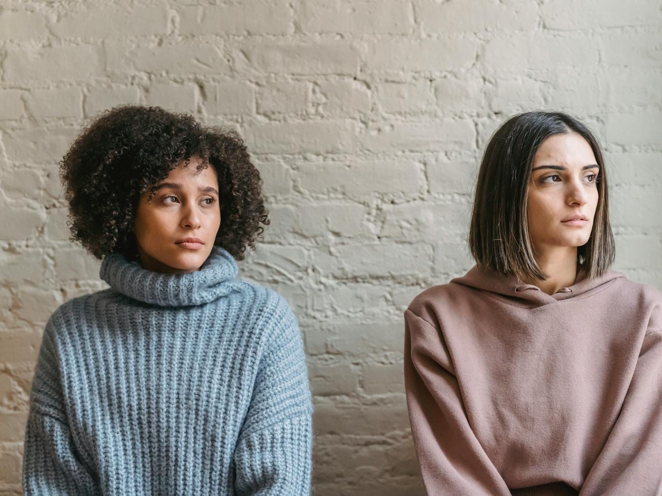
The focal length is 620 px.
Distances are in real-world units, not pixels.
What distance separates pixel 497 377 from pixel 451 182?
58cm

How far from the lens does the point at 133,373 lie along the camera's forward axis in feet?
4.41

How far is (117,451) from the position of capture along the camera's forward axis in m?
1.31

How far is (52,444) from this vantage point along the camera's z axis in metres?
1.32

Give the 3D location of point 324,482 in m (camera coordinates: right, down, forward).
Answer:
(-0.02, 0.63, 1.69)

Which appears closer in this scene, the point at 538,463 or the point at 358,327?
the point at 538,463

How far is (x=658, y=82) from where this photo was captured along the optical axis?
1.64 metres

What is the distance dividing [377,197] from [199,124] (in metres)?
0.51

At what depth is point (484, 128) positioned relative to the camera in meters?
1.67

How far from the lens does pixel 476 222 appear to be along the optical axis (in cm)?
141

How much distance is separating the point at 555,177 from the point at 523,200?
0.28 ft

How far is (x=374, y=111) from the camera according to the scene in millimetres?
1682

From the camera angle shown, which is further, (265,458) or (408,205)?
(408,205)

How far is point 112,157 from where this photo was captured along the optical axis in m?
1.35

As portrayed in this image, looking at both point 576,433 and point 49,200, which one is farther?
point 49,200

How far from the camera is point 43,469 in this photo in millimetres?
1320

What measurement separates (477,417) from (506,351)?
0.50 feet

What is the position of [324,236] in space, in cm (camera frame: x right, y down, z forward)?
(-2, -3, 169)

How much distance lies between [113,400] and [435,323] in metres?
0.71

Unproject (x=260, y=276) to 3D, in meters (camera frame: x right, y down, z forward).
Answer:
(-0.19, 0.08, 1.71)

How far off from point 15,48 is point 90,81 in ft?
0.74
